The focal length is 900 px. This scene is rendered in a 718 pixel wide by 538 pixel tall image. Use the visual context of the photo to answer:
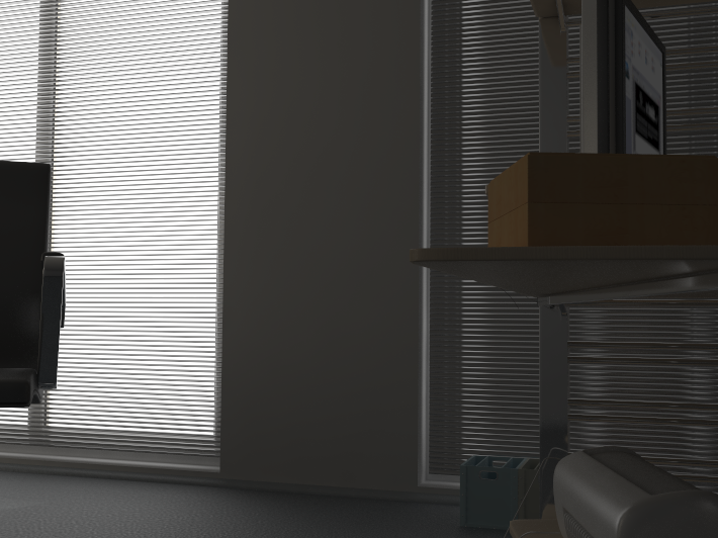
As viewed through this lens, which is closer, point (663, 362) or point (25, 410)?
point (663, 362)

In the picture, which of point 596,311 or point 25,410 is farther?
point 25,410

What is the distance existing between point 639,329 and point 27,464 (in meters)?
2.55

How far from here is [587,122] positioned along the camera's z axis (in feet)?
5.63

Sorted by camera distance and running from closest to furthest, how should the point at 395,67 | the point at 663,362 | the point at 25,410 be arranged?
the point at 663,362 → the point at 395,67 → the point at 25,410

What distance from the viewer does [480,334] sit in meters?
3.32

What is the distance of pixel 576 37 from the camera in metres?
3.28

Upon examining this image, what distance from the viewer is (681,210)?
1064mm

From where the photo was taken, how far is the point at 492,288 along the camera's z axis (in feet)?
10.9

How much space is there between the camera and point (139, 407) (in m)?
3.73

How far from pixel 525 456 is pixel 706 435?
24.2 inches

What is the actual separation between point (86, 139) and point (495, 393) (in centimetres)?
214

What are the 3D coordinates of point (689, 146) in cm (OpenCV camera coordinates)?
(115, -43, 314)

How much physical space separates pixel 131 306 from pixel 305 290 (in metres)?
0.81

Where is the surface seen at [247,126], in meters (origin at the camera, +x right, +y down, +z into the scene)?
(-0.45, -0.57, 3.58)

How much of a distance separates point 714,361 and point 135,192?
8.45ft

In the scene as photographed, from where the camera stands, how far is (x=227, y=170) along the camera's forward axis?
3594 mm

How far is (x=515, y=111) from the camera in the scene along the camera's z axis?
3.33m

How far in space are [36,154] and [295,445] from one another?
177 cm

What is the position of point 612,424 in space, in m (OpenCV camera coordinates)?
(0.89, 0.55, 3.16)

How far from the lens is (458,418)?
333 cm

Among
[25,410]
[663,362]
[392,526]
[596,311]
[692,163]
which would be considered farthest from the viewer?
[25,410]

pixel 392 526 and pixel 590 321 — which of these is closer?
pixel 392 526
